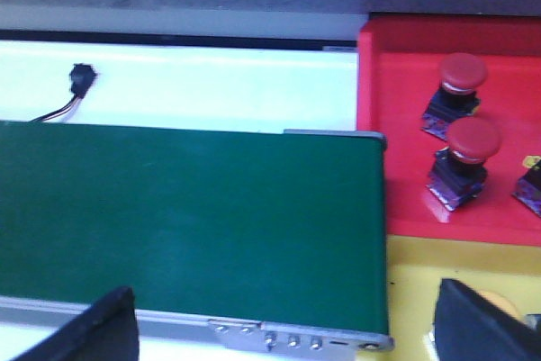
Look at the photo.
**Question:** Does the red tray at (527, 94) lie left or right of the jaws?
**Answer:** That's right.

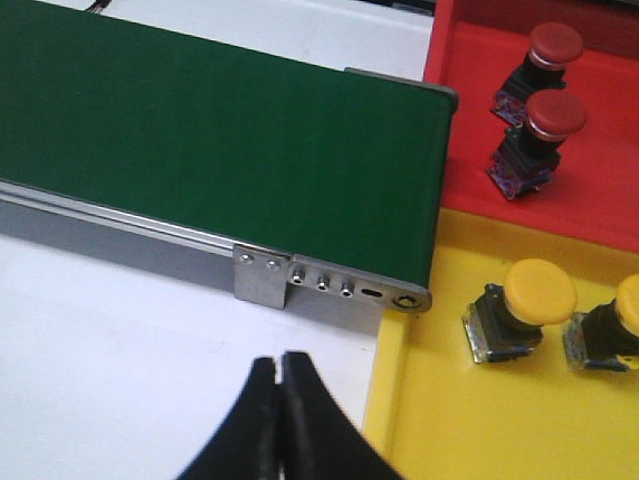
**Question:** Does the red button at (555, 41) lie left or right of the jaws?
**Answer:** That's right.

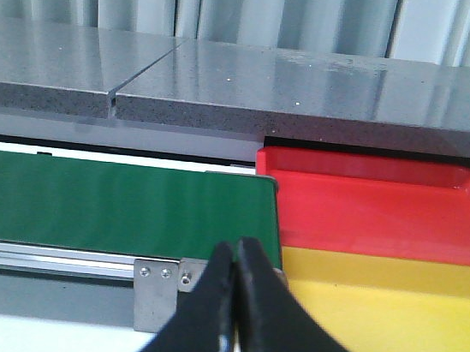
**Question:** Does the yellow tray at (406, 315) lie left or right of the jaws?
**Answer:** That's right.

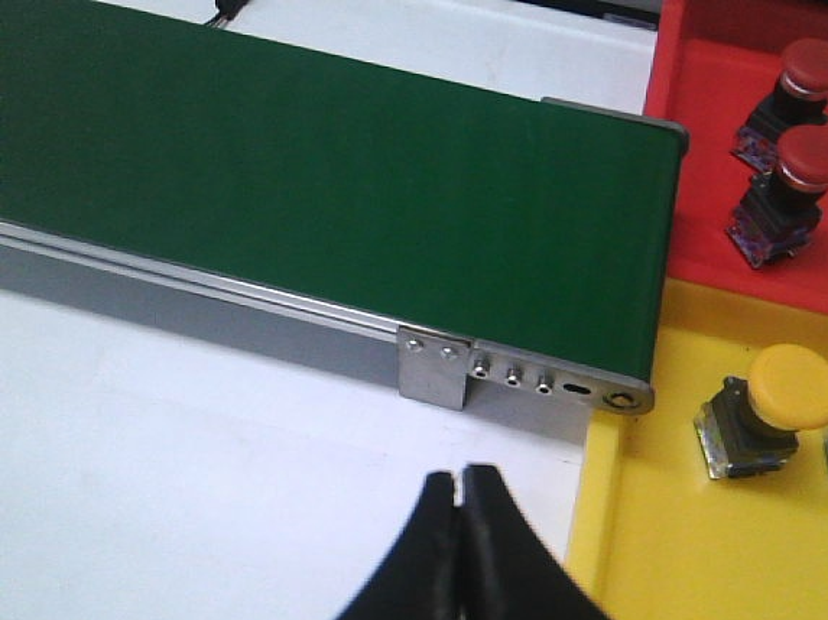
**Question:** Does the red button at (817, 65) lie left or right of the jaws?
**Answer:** That's right.

